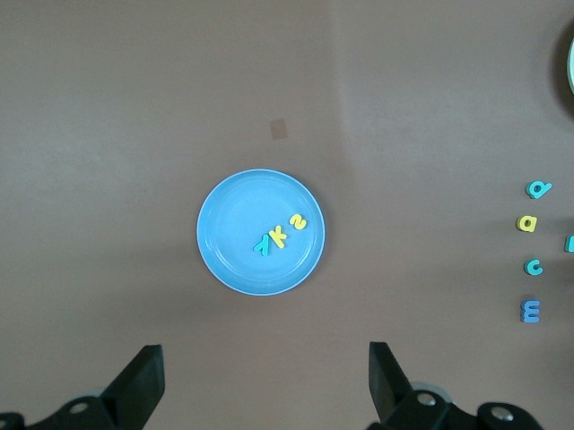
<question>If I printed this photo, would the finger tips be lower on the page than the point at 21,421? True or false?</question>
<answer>false</answer>
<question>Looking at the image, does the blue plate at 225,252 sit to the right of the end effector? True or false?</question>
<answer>false</answer>
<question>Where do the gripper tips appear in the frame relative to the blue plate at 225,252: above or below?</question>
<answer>below</answer>
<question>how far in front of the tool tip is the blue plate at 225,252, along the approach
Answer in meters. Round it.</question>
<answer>~0.39 m</answer>
